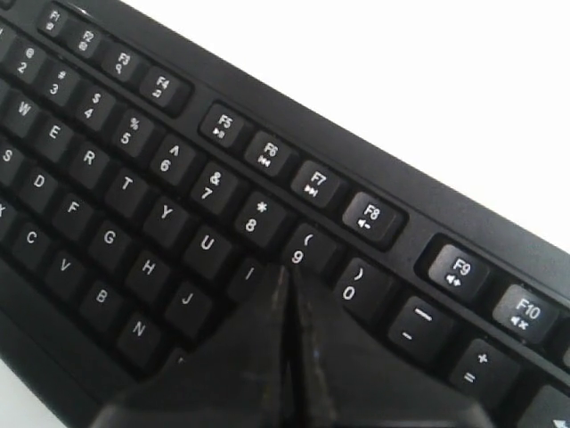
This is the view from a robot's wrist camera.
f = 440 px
Q: The keyboard seen at (x=108, y=178) sideways from the fingers: how far in cm? Return JSON. Count right as positive.
A: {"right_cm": -6.5}
Q: I'd like to know the vertical offset, gripper frame, from my fingers' line to the keyboard seen at (x=108, y=178). Give it in cm. Return JSON. Count down as positive.
A: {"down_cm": -2.3}
